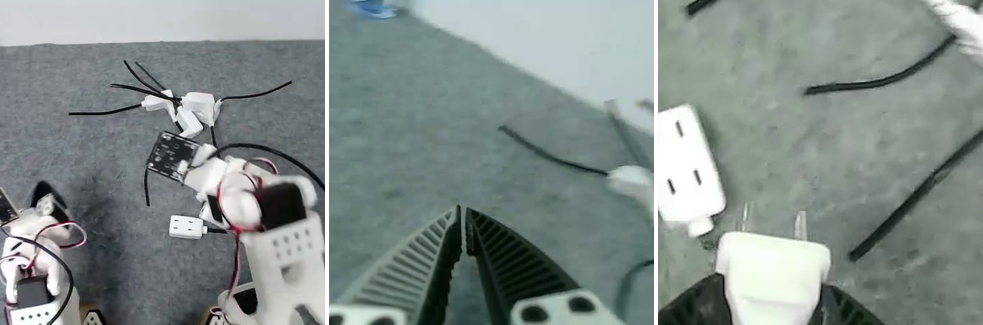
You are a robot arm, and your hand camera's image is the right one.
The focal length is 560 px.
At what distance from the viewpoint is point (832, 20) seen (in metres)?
0.28

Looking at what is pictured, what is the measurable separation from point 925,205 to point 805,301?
194 millimetres

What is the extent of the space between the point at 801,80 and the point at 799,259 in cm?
16.4

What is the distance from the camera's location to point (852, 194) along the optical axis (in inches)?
11.44

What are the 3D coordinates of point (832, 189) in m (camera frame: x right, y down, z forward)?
(0.006, 0.014, 0.287)

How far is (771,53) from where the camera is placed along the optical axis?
0.897 ft

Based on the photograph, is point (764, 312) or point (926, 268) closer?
point (764, 312)

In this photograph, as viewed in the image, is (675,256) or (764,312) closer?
(764,312)

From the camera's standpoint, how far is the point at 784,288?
12.3cm

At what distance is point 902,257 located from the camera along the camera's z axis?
11.93 inches

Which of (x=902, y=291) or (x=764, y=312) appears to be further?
(x=902, y=291)

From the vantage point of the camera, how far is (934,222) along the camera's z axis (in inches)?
12.13

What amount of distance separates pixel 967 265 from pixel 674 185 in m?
0.17

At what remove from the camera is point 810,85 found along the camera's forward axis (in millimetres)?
281

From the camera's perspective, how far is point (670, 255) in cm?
26.1

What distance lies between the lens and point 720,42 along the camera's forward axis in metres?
0.27

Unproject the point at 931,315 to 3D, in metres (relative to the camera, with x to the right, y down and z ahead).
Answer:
(0.062, 0.086, 0.311)

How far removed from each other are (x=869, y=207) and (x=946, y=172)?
0.05 m

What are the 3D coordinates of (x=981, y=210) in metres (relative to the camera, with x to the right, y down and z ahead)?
(0.090, 0.027, 0.318)

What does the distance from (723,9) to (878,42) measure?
0.08m

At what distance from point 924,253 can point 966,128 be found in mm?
72
